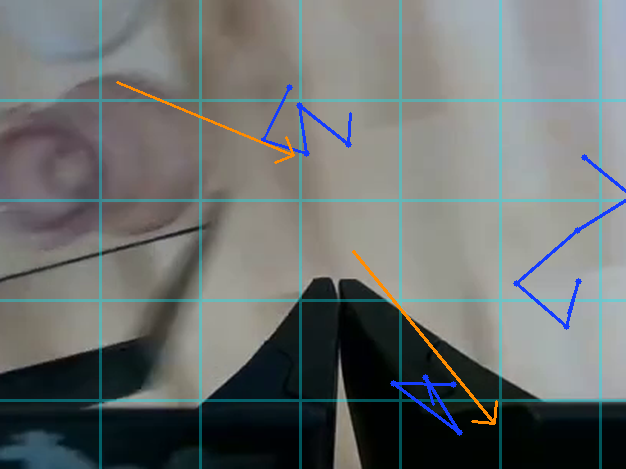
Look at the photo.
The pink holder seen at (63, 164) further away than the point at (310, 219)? No
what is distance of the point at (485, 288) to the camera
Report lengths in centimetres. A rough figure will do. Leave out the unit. 30
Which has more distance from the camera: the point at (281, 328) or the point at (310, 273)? point at (310, 273)
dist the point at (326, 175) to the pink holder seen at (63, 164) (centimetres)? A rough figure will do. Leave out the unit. 13
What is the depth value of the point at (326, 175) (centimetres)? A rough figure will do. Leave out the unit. 27
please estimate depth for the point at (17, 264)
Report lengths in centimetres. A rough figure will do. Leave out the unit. 27
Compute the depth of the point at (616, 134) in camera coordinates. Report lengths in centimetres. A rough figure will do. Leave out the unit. 29
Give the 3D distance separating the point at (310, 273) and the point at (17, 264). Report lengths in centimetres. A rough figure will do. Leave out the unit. 16
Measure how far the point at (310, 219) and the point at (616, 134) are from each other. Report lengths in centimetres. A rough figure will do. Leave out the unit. 18
